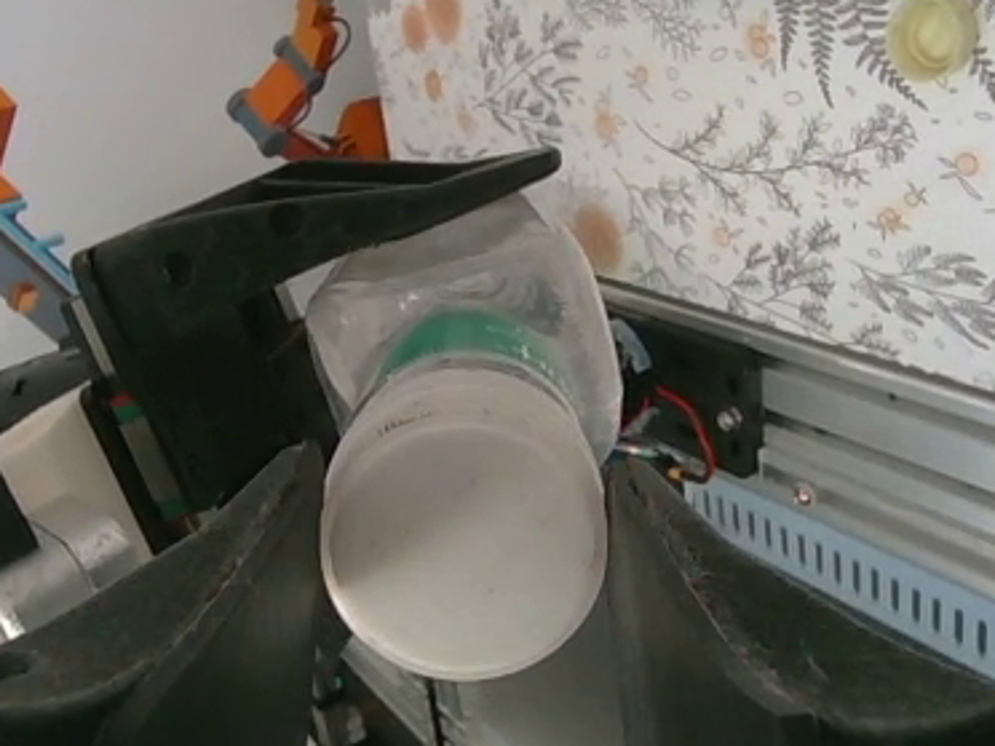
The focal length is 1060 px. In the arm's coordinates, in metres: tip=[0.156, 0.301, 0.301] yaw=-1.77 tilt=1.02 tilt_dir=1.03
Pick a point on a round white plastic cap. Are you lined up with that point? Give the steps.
Round white plastic cap: at (461, 536)
Where the gripper would land if lowered vertically: right of the picture
Error right in the picture ≈ 0.013 m (measured in the arm's xy plane; from this camera angle, the point appears left of the landing spot)
Error up in the picture ≈ 0.003 m
Picture right, in the arm's axes = (cos(yaw), sin(yaw)) = (cos(-1.77), sin(-1.77)) = (-0.198, -0.980)
Picture up, in the arm's axes = (-sin(yaw), cos(yaw)) = (0.980, -0.198)
Move = error right × picture right + error up × picture up = 0.013 × (-0.198, -0.980) + 0.003 × (0.980, -0.198) = (0.000, -0.013) m
Goal = tip + move = (0.156, 0.301) + (0.000, -0.013) = (0.156, 0.288) m
Distance to move = √(0.000² + (-0.013)²) = 0.013 m
Lined up (within 0.02 m)? 0.013 < 0.02, so yes
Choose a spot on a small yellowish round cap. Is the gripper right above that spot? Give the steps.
Small yellowish round cap: at (932, 33)
Where the gripper would land if lowered vertically: right of the picture
Error right in the picture ≈ -0.134 m
Error up in the picture ≈ -0.017 m
Picture right, in the arm's axes = (cos(yaw), sin(yaw)) = (cos(-1.77), sin(-1.77)) = (-0.198, -0.980)
Picture up, in the arm's axes = (-sin(yaw), cos(yaw)) = (0.980, -0.198)
Move = error right × picture right + error up × picture up = -0.134 × (-0.198, -0.980) + (-0.017) × (0.980, -0.198) = (0.010, 0.135) m
Goal = tip + move = (0.156, 0.301) + (0.010, 0.135) = (0.166, 0.436) m
Distance to move = √(0.010² + 0.135²) = 0.135 m
Lined up (within 0.02 m)? 0.135 ≥ 0.02, so no
